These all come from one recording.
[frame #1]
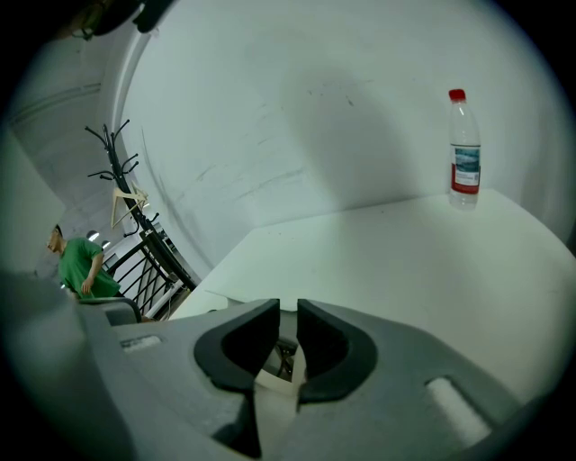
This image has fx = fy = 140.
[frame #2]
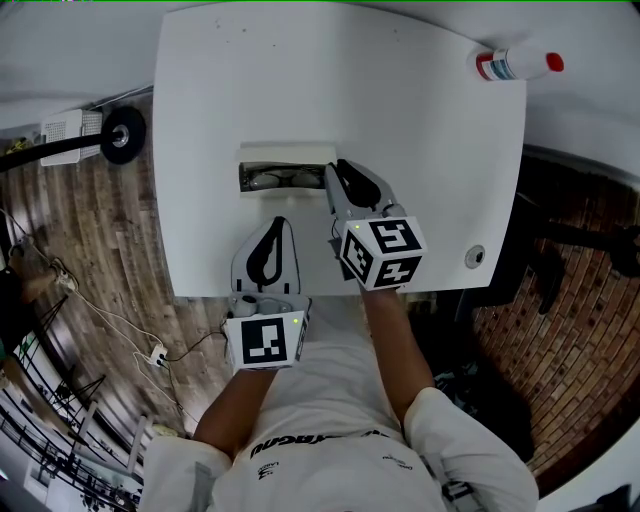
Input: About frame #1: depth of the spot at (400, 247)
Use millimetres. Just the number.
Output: 189
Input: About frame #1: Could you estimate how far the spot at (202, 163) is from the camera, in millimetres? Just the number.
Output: 478
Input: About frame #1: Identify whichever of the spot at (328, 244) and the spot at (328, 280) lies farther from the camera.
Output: spot at (328, 244)
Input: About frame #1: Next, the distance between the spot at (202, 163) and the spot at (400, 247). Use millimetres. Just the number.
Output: 686
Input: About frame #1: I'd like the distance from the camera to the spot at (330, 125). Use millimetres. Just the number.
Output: 274
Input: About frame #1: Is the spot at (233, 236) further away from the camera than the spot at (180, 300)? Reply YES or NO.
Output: NO.
